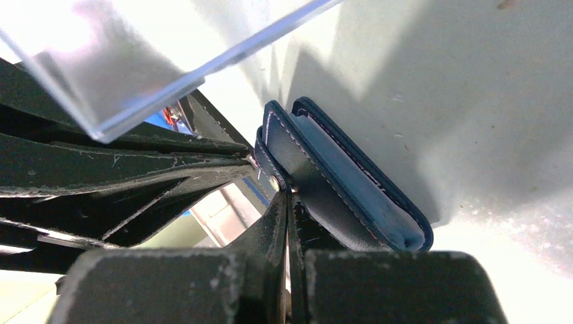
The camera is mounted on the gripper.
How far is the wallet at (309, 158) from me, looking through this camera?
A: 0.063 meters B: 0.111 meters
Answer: B
